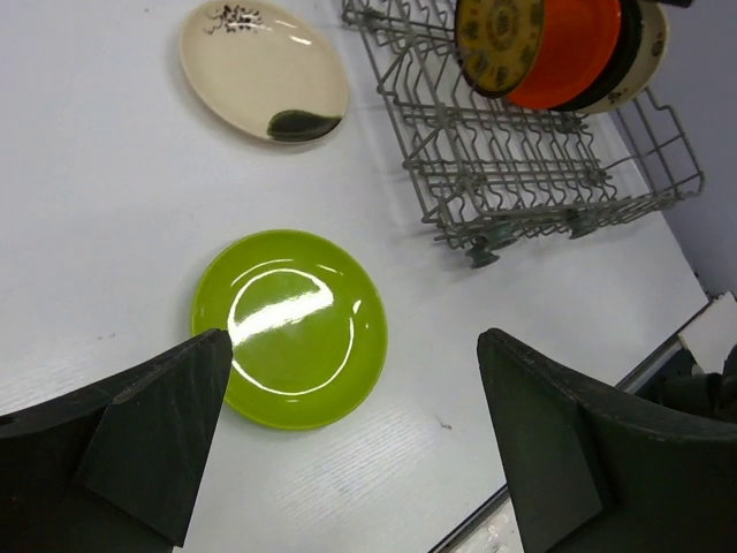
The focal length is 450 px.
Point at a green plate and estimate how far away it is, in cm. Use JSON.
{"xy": [297, 305], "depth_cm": 34.8}
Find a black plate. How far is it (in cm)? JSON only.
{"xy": [615, 72], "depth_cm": 50.9}
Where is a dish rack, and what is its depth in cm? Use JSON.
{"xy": [502, 173], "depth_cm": 51.1}
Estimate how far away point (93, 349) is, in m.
0.277
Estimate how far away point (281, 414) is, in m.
0.312
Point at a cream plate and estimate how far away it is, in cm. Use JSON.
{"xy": [257, 63], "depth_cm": 40.3}
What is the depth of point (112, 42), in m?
0.344
